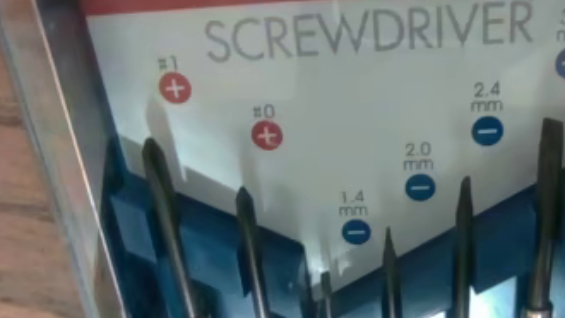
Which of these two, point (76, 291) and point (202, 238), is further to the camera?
point (76, 291)

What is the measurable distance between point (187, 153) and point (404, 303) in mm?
37

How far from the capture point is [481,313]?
76 mm

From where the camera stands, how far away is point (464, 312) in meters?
0.07

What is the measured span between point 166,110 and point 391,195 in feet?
0.10

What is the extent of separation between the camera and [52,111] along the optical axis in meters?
0.08

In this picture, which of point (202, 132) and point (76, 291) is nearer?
point (202, 132)

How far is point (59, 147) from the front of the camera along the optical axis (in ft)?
0.27

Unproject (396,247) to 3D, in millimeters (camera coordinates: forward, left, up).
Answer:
(78, -16, -13)

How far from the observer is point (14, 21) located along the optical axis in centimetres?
7.8

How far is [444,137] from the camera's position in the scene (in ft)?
0.24

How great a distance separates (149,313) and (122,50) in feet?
0.12

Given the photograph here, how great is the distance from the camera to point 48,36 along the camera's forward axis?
7.7 centimetres

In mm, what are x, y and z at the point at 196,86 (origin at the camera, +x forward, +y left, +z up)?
(76, 11, 9)

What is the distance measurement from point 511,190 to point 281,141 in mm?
32

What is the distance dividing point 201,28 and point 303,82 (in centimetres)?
1.4

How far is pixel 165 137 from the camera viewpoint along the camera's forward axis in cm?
7.9

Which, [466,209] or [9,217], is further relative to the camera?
[9,217]

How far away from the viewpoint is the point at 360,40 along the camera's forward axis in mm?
70

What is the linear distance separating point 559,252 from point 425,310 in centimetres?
2.0

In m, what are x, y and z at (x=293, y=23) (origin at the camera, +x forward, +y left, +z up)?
(0.071, -0.002, 0.017)
